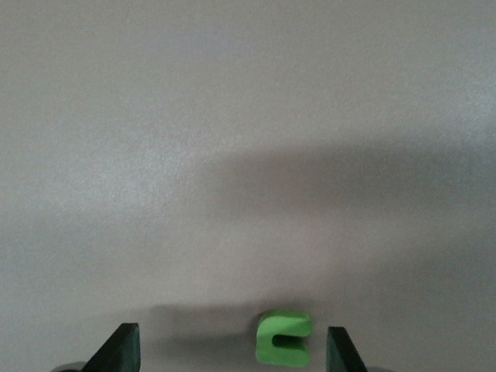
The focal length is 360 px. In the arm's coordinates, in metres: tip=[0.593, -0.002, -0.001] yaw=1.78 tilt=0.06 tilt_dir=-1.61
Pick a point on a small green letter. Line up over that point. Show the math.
Small green letter: pixel (284, 339)
Where the gripper would land: (234, 342)
Offset right in the image ≈ 0.024 m
Offset up in the image ≈ 0.003 m
Image right, in the arm's axes = (cos(yaw), sin(yaw)) = (cos(1.78), sin(1.78)) = (-0.208, 0.978)
Image up, in the arm's axes = (-sin(yaw), cos(yaw)) = (-0.978, -0.208)
Move = offset right × image right + offset up × image up = 0.024 × (-0.208, 0.978) + 0.003 × (-0.978, -0.208) = (-0.008, 0.023) m
Goal = tip + move = (0.593, -0.002) + (-0.008, 0.023) = (0.585, 0.021) m
Length of the move = √((-0.008)² + 0.023²) = 0.024 m
Lined up before moving (within 0.02 m)? 0.024 ≥ 0.02, so no
